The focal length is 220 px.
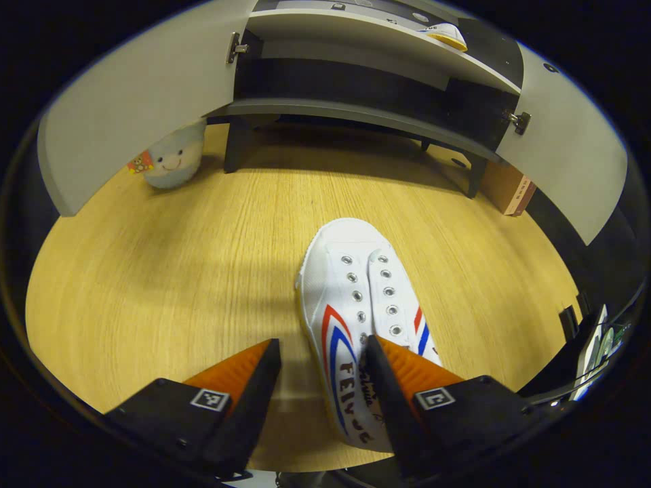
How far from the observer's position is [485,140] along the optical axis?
0.32m

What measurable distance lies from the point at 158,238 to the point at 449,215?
0.42 metres

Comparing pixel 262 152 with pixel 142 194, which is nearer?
pixel 142 194

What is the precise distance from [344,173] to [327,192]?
0.232 ft

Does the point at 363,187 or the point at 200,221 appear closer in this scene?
the point at 200,221

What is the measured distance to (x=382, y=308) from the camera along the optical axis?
160 mm

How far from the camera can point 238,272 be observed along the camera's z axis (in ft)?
0.64

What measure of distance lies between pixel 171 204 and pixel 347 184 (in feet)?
0.86

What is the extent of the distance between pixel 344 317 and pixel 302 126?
0.53 metres

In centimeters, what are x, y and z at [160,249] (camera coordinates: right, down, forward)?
(-18.6, 0.7, 19.3)

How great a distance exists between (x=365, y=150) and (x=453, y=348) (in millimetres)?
435

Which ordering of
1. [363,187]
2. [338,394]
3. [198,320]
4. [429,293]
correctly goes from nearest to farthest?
[338,394], [198,320], [429,293], [363,187]

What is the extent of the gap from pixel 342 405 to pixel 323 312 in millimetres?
82

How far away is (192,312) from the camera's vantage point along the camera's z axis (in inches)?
6.30

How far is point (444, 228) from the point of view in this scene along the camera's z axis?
0.29 m

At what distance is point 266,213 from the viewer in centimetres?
25.2

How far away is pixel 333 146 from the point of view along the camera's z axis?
1.342 ft

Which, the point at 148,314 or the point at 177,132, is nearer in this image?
the point at 148,314

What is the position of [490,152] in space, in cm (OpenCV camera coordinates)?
(30.5, -19.1, 27.8)

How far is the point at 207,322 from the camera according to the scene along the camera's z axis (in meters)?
0.16

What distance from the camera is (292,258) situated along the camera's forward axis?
21.7 centimetres

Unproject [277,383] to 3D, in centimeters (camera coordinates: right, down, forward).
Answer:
(-3.8, 12.6, 13.6)

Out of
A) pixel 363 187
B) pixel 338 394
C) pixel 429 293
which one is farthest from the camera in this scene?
pixel 363 187
